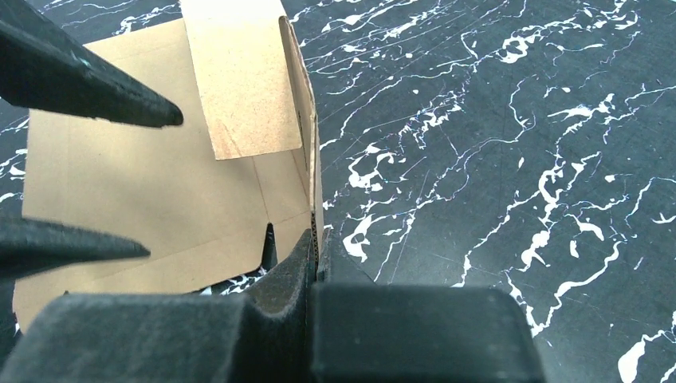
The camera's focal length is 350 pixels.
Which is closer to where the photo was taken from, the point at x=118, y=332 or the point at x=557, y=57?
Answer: the point at x=118, y=332
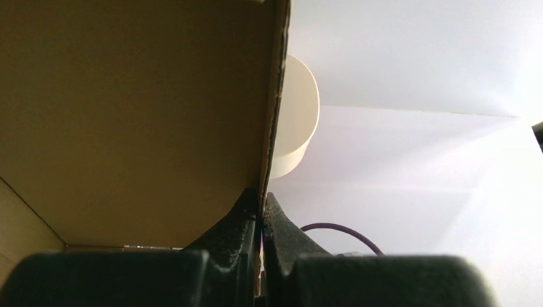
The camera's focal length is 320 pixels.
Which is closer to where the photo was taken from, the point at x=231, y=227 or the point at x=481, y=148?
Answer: the point at x=231, y=227
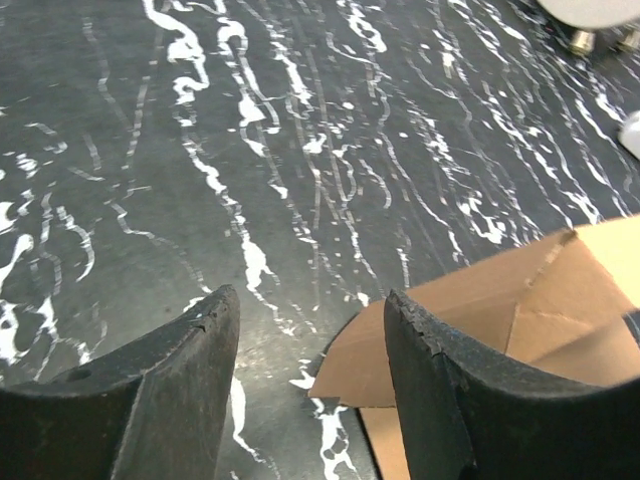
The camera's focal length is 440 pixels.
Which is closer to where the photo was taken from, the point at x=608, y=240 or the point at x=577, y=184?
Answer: the point at x=608, y=240
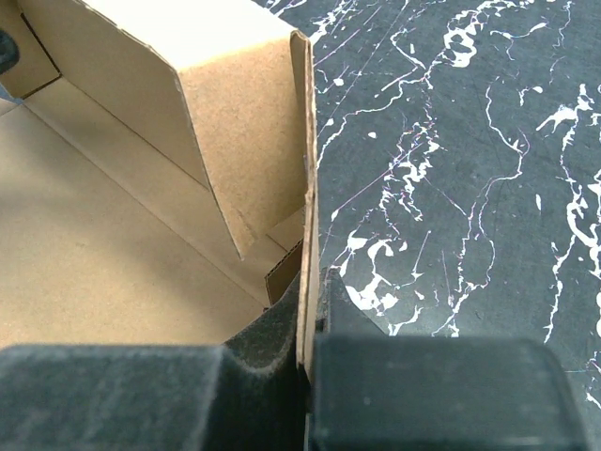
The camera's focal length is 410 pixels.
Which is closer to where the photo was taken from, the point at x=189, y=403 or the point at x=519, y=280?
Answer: the point at x=189, y=403
